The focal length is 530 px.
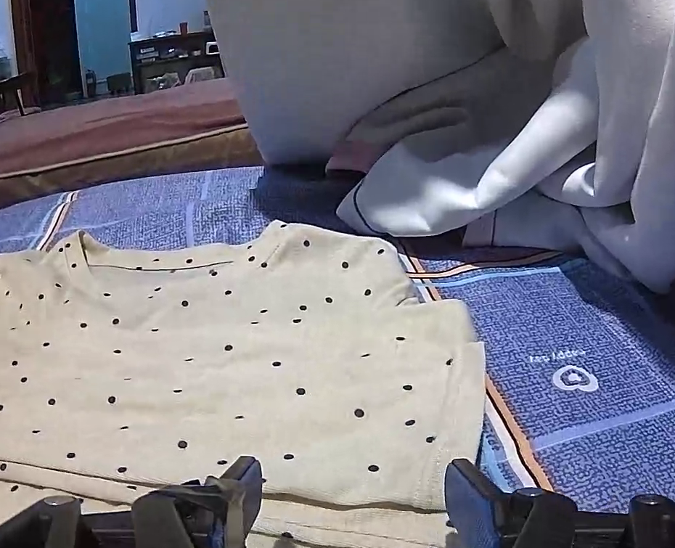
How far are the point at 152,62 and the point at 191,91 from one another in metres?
3.619

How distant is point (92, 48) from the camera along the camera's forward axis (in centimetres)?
427.6

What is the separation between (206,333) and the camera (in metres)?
0.310

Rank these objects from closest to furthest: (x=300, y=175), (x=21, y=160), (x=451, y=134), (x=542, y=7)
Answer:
(x=542, y=7), (x=451, y=134), (x=300, y=175), (x=21, y=160)

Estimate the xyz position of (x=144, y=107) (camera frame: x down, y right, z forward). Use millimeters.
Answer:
(-370, -418, 1097)

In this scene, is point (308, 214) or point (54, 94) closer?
point (308, 214)

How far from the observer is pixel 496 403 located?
0.855 feet

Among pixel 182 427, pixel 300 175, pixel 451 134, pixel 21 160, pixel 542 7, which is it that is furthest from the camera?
pixel 21 160

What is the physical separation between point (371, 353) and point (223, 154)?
0.805 metres

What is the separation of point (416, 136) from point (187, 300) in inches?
8.82

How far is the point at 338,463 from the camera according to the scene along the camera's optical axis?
21.2 cm

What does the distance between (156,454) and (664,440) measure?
243mm

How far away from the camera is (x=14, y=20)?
3.862 metres

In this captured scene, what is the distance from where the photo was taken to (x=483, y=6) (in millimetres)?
366

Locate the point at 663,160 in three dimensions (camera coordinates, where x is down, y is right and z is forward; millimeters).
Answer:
(-62, 164, 238)

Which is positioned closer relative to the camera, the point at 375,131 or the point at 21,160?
the point at 375,131

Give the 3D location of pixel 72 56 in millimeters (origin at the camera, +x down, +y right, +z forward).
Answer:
(-2038, -2398, 4242)

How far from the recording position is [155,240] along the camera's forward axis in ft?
1.417

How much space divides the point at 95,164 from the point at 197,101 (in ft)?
0.866

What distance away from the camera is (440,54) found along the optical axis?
0.395 m

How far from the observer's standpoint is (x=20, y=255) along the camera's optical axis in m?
0.407

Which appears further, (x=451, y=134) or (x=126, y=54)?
(x=126, y=54)

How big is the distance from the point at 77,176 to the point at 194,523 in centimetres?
98.7
